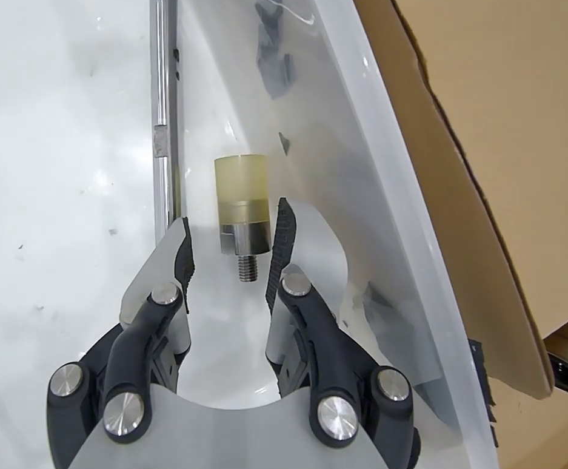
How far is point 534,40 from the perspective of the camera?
13.3 cm

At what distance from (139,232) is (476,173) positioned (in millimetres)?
153

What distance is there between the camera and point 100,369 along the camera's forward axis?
0.070 meters

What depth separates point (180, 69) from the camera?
137 mm

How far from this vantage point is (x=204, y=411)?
6.1 centimetres

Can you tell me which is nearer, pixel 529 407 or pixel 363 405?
pixel 363 405

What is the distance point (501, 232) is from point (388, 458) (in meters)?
0.099

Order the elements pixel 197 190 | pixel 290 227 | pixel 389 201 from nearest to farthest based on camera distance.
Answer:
pixel 389 201 → pixel 290 227 → pixel 197 190

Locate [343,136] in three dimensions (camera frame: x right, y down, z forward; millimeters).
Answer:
(14, -25, 79)

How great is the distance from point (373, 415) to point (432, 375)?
0.99 inches

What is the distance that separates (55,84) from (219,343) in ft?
0.510

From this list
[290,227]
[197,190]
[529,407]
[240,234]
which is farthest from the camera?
[529,407]

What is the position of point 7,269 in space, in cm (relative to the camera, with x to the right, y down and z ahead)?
(-13.7, 1.8, 12.6)

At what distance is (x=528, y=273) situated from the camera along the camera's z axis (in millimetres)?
128

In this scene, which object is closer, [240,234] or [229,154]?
[240,234]

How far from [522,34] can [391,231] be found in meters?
0.130

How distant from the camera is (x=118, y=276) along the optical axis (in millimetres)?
140

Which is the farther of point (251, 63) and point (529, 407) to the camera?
point (529, 407)

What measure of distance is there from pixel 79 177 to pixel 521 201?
0.198 m

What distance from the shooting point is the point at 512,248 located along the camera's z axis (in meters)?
0.126

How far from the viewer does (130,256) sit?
0.140m

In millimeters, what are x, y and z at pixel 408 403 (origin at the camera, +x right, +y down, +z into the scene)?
(28, 40, 74)

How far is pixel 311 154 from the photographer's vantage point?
0.102 m
